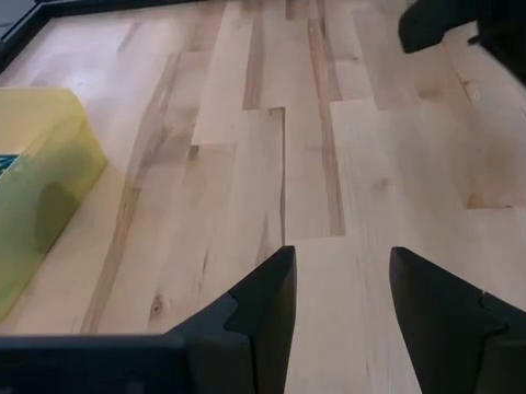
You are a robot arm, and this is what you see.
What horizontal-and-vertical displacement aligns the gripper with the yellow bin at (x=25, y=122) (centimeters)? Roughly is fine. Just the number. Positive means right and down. [-26, -2]
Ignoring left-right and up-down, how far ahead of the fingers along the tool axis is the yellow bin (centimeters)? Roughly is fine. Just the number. 21
